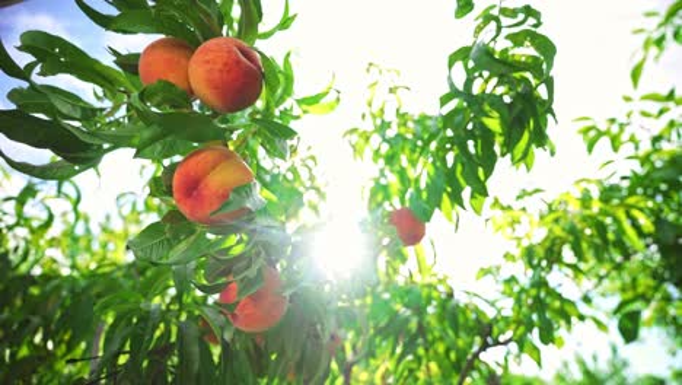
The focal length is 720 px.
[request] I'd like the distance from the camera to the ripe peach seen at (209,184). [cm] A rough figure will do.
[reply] It's roughly 63 cm from the lens.
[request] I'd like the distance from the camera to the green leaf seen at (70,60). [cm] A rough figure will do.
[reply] It's roughly 64 cm from the lens.
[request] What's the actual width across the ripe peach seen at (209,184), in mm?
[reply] About 71 mm, judging by the image.
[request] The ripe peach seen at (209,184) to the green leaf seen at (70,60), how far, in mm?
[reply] About 168 mm, straight-line.
